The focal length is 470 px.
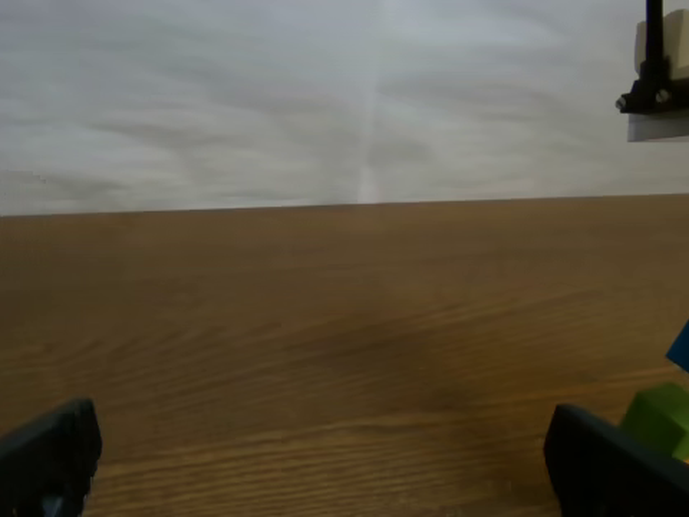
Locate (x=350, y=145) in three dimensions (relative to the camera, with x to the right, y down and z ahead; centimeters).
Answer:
(0.8, -15.4, 63.7)

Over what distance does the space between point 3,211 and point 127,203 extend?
0.14m

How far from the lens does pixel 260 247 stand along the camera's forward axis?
21.18 inches

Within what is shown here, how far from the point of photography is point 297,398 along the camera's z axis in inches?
13.32

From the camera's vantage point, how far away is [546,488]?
0.966 ft

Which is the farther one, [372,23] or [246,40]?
[372,23]

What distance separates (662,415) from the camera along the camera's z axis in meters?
0.23

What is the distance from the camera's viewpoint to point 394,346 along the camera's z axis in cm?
40.4

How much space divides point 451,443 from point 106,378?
0.25 meters

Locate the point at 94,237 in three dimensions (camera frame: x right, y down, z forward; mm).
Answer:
(-289, -24, 518)

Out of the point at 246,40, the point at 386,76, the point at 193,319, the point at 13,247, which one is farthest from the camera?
the point at 386,76

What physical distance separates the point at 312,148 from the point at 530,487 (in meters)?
0.47

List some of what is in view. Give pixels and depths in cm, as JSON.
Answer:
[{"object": "green cube", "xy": [672, 418], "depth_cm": 22.9}]

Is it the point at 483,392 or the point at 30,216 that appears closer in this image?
the point at 483,392

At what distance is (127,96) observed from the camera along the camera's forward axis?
20.50 inches

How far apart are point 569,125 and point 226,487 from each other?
0.70 metres

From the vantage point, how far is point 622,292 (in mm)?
532

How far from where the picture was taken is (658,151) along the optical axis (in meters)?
0.81
